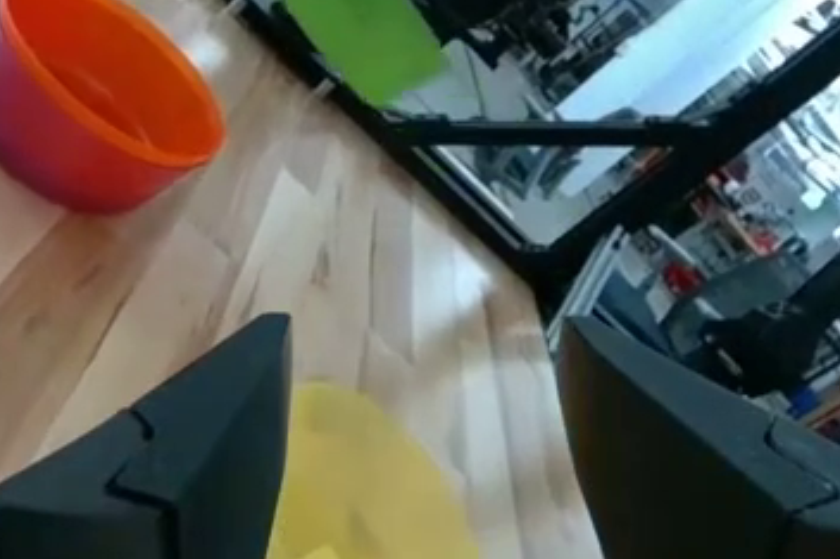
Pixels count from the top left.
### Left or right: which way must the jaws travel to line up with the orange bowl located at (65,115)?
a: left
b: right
a

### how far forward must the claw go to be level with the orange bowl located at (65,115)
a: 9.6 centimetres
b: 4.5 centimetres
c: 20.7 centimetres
c

